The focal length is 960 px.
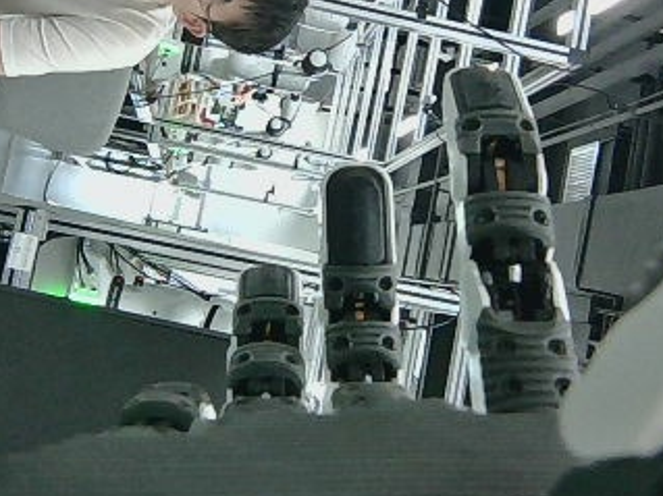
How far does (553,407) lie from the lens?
0.610ft

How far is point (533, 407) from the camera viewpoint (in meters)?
0.184

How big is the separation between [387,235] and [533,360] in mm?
69

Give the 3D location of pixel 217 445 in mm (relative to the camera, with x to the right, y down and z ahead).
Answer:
(-12, 20, 101)

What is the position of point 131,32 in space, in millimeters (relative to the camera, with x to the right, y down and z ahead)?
(-326, -353, 1545)

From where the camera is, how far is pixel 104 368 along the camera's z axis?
596 millimetres

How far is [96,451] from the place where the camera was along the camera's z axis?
0.323 ft

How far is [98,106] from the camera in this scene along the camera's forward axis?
1.890m

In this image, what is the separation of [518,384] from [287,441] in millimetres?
98

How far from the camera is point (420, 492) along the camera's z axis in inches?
3.74

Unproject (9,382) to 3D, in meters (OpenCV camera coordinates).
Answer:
(-0.200, 0.083, 0.599)

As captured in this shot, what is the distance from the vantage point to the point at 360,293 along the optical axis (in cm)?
25.1

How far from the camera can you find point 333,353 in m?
0.251

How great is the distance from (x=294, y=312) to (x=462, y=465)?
152 millimetres

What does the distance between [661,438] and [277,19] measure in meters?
1.342

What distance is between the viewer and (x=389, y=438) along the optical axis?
105mm
